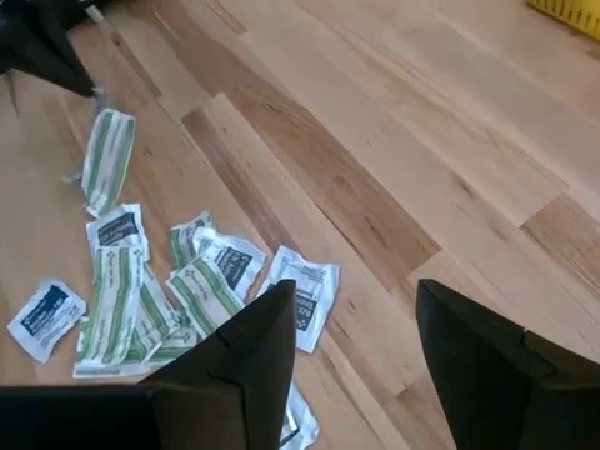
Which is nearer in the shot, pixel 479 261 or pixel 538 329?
pixel 538 329

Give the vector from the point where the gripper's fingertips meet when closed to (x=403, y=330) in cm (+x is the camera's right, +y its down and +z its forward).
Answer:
(4.5, 4.4, 12.8)

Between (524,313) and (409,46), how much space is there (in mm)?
225

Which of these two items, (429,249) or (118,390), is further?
(429,249)

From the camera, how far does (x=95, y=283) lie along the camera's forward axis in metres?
0.306

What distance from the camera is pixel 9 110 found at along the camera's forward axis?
42.8 cm

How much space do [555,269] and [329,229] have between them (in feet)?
0.458

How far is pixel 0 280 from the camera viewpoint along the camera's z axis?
334mm

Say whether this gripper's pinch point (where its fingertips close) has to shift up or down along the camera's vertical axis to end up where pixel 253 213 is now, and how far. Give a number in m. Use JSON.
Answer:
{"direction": "up", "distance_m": 0.027}

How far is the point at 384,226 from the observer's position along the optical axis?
267mm

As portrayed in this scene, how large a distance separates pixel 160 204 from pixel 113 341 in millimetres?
107

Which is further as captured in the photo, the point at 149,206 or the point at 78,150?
the point at 78,150

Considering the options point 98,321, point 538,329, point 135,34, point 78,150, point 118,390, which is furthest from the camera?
point 135,34

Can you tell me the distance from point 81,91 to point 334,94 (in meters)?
0.208

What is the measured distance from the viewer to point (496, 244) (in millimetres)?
242

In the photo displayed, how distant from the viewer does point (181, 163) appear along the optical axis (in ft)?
1.106

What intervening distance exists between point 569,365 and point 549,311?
19.0 centimetres

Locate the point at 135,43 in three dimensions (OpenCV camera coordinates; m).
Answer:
(-0.168, -0.186, 0.423)

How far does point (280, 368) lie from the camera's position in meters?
0.084

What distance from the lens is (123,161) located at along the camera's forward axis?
350 millimetres

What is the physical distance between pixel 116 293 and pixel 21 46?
0.186 meters

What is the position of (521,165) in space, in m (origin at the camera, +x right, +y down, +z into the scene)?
(0.146, -0.039, 0.259)

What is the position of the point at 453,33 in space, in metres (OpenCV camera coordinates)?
(0.124, -0.155, 0.320)

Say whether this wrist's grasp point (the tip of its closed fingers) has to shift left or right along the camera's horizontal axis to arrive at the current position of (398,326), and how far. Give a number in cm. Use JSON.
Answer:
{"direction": "right", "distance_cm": 4.2}

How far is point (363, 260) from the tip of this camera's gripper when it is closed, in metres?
0.155

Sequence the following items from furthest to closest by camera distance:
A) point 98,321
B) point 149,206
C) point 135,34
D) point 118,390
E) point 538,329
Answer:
point 135,34 → point 149,206 → point 98,321 → point 538,329 → point 118,390

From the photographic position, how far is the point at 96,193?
0.343m
